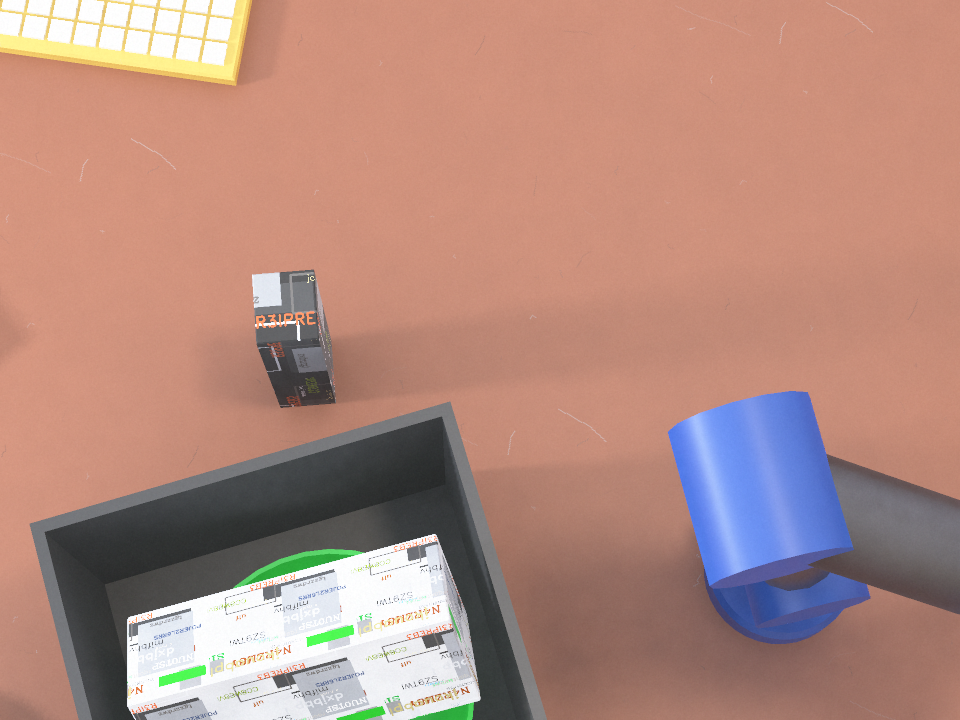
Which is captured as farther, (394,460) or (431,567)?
(394,460)

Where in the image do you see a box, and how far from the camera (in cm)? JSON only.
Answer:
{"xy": [294, 337], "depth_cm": 134.4}

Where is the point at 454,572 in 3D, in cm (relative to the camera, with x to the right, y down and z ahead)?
(-1.8, 14.7, 148.6)

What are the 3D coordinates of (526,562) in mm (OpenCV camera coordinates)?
(32, 140, 1491)

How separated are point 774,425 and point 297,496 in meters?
0.409

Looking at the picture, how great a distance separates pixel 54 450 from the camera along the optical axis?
1508 mm

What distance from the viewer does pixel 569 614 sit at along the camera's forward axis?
1.482 m

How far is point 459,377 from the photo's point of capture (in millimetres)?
1523

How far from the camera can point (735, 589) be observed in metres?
1.452

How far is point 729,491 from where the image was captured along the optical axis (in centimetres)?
108.3

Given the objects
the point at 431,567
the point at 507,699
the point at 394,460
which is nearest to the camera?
the point at 431,567

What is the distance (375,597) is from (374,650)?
0.110ft

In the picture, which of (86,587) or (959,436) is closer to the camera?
(86,587)

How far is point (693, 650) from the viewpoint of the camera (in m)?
1.477

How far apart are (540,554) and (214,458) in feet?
0.781

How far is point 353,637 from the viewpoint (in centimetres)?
121.5

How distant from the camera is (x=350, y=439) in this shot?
1287 mm

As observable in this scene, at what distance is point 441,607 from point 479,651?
265mm
